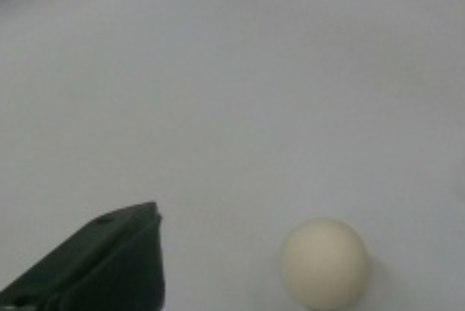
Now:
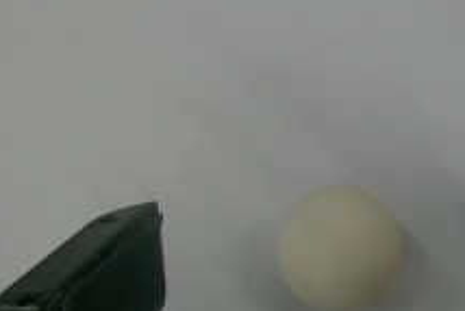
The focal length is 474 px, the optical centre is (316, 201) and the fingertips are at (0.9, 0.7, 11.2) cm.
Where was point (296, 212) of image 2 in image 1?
[291, 235]
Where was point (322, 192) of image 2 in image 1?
[309, 221]
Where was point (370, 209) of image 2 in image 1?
[347, 233]
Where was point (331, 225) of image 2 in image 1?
[316, 238]
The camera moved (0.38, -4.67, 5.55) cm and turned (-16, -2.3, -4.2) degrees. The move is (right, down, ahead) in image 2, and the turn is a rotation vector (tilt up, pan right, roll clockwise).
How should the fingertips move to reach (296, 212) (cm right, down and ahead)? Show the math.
In image 1: (291, 235)
Lens distortion: small
Corrected for the turn = (291, 235) rotated by (16, 2.3, 4.2) degrees = (312, 100)
Parallax in y = 100 - 212 = -112 px
Pixels from centre = 100 - 201 = -101 px
Depth = (focal length * move down - pixels from centre * move ahead) / parallax = (474 * (-4.67) - (-101) * 5.55) / (-112) = (-2213.58 - (-560.55)) / (-112) = -1653.03 / (-112) = 14.8 cm
Right of the camera = (x - centre x) * depth / focal length = (296 - 316) * 14.8 / 474 = -0.6 cm
Down from the camera = (y - centre y) * depth / focal length = (212 - 201) * 14.8 / 474 = 0.3 cm
Offset = (right, down, depth) - fingertips = (-0.6, 0.3, 14.8) - (0.9, 0.7, 11.2) = (-1.5, -0.4, 3.6) cm
If I closed now, would that point be between the fingertips? no
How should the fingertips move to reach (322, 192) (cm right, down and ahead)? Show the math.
In image 1: (309, 221)
Lens distortion: small
Corrected for the turn = (309, 221) rotated by (16, 2.3, 4.2) degrees = (332, 87)
Parallax in y = 87 - 192 = -105 px
Pixels from centre = 87 - 201 = -114 px
Depth = (focal length * move down - pixels from centre * move ahead) / parallax = (474 * (-4.67) - (-114) * 5.55) / (-105) = (-2213.58 - (-632.7)) / (-105) = -1580.88 / (-105) = 15.1 cm
Right of the camera = (x - centre x) * depth / focal length = (322 - 316) * 15.1 / 474 = 0.2 cm
Down from the camera = (y - centre y) * depth / focal length = (192 - 201) * 15.1 / 474 = -0.3 cm
Offset = (right, down, depth) - fingertips = (0.2, -0.3, 15.1) - (0.9, 0.7, 11.2) = (-0.7, -1.0, 3.9) cm
If I closed now, would that point be between the fingertips? no
